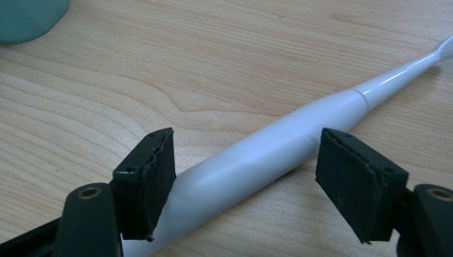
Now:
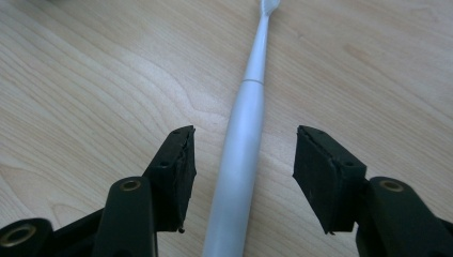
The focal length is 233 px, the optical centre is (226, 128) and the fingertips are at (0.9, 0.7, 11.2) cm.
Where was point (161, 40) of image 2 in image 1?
[133, 54]
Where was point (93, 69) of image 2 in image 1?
[56, 99]
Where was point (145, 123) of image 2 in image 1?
[124, 141]
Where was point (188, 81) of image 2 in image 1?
[169, 85]
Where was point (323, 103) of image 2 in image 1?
[330, 70]
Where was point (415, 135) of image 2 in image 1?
out of view
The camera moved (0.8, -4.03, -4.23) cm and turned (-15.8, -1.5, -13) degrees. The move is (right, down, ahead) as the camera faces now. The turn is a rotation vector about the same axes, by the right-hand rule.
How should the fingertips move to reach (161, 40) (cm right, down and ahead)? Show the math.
Same point in image 1: (133, 54)
Lens distortion: small
Without the rotation = (133, 54) rotated by (15.8, 1.5, 13) degrees = (156, -47)
Shift in y = -47 - 40 = -87 px
Pixels from centre = -47 - 128 = -175 px
Depth = (focal length * move down - pixels from centre * move ahead) / shift = (233 * (-4.03) - (-175) * (-4.23)) / (-87) = (-938.99 - 740.25) / (-87) = -1679.24 / (-87) = 19.3 cm
Right of the camera = (x - centre x) * depth / focal length = (161 - 226) * 19.3 / 233 = -5.4 cm
Down from the camera = (y - centre y) * depth / focal length = (40 - 128) * 19.3 / 233 = -7.3 cm
From the fingertips = (right, down, depth) - fingertips = (-5.4, -7.3, 19.3) - (0.9, 0.7, 11.2) = (-6.3, -8.0, 8.1) cm
Between the fingers? no
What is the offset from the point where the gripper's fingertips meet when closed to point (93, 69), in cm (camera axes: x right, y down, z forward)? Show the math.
Same point in image 1: (56, 99)
Lens distortion: small
Without the rotation = (56, 99) rotated by (15.8, 1.5, 13) degrees = (68, -10)
Shift in y = -10 - 69 = -79 px
Pixels from centre = -10 - 128 = -138 px
Depth = (focal length * move down - pixels from centre * move ahead) / shift = (233 * (-4.03) - (-138) * (-4.23)) / (-79) = (-938.99 - 583.74) / (-79) = -1522.73 / (-79) = 19.3 cm
Right of the camera = (x - centre x) * depth / focal length = (93 - 226) * 19.3 / 233 = -11.0 cm
Down from the camera = (y - centre y) * depth / focal length = (69 - 128) * 19.3 / 233 = -4.9 cm
From the fingertips = (right, down, depth) - fingertips = (-11.0, -4.9, 19.3) - (0.9, 0.7, 11.2) = (-11.9, -5.6, 8.1) cm
Between the fingers? no
